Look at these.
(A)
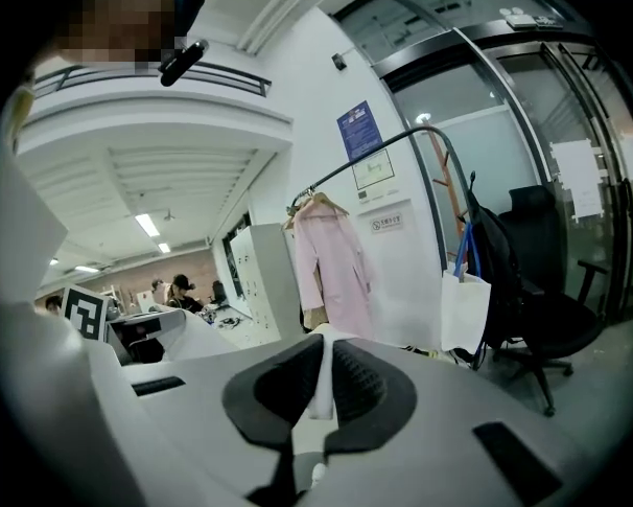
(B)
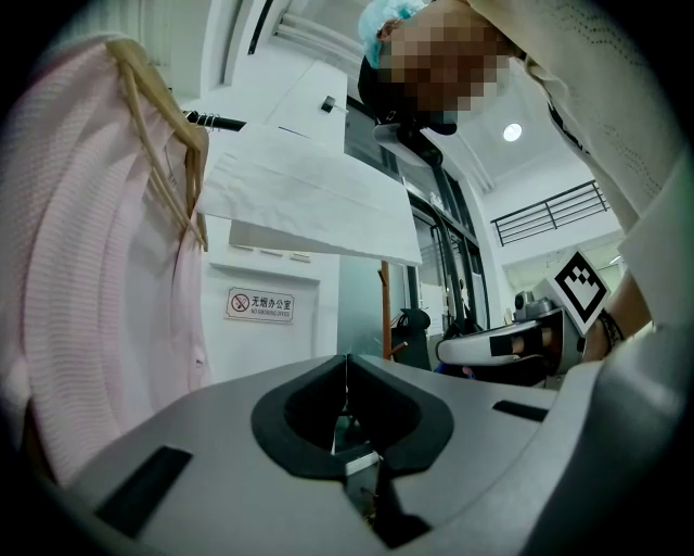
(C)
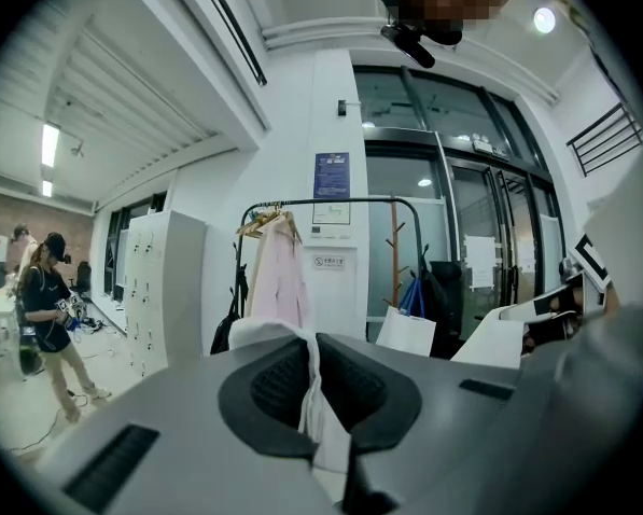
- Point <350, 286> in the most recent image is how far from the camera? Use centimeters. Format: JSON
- {"result_cm": 124.4}
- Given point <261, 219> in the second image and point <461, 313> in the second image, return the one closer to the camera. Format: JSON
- {"result": "point <261, 219> in the second image"}
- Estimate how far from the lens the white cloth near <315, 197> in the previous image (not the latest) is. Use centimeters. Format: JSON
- {"result_cm": 26.6}
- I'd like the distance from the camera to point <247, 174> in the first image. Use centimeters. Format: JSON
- {"result_cm": 227.2}
